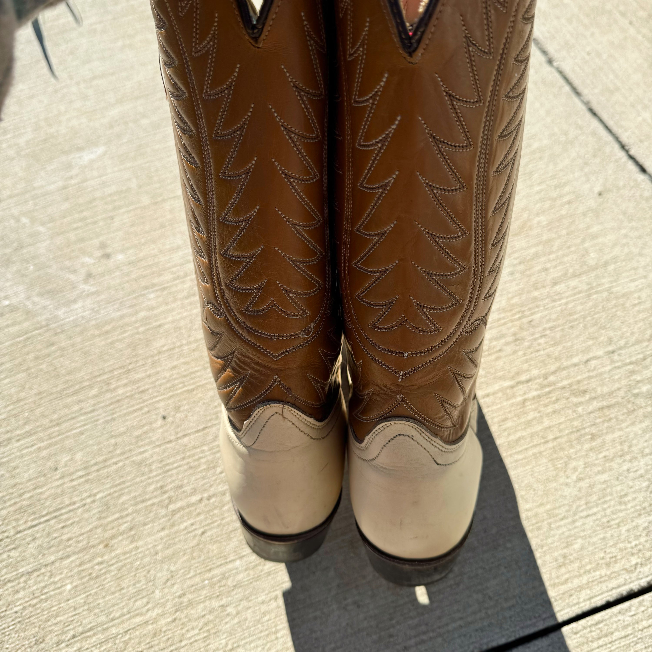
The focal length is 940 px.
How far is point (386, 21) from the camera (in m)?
0.435
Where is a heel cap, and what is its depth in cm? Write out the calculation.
Location: (411, 566)
Edge pixels: (371, 564), (453, 564)
Size in the image = 453 - 371 = 82 px
Real size ≈ 5.3 cm
Depth = focal length * real size / size in the image = 940 * 5.3 / 82 = 60.8 cm
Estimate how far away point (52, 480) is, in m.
0.686
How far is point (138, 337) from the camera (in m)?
0.763
